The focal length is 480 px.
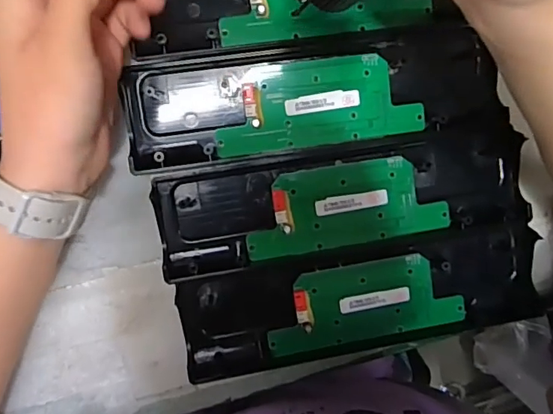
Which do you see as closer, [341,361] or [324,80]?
[324,80]

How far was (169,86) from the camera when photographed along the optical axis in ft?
1.006

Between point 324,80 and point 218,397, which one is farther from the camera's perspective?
point 218,397

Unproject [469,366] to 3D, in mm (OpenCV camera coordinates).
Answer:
(471, 389, 1182)

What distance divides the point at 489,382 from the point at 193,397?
104.5 centimetres

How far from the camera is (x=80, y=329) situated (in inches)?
12.78

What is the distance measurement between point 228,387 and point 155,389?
0.165 ft

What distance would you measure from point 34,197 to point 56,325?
13.6 cm

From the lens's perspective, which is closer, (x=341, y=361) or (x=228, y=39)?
(x=228, y=39)

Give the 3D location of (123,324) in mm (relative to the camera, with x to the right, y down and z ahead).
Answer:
(-102, 78, 329)

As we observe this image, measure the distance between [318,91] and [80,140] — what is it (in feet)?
0.507

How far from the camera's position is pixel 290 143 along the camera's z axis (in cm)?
31.3

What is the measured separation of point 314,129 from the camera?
314 mm

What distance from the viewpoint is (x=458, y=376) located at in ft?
3.954

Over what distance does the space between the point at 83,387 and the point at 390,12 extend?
0.320 m

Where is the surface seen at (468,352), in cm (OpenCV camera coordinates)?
(46.1, 34.8, 116.4)

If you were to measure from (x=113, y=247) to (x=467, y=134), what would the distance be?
25.4cm

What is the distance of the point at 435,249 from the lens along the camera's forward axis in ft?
1.105

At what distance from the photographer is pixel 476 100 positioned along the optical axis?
32.4 cm

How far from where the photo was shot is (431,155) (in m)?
0.329

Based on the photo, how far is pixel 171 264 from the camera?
0.315m
